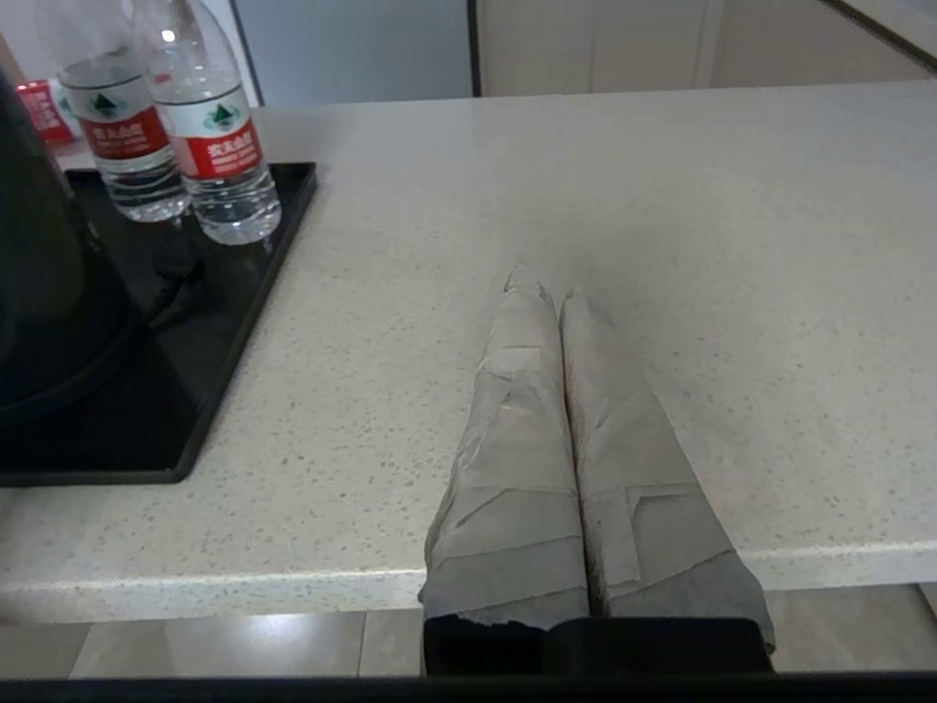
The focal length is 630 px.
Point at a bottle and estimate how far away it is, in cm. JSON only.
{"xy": [181, 40], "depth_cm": 40.9}
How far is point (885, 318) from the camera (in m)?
0.394
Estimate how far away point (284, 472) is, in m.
0.336
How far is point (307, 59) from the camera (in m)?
1.582
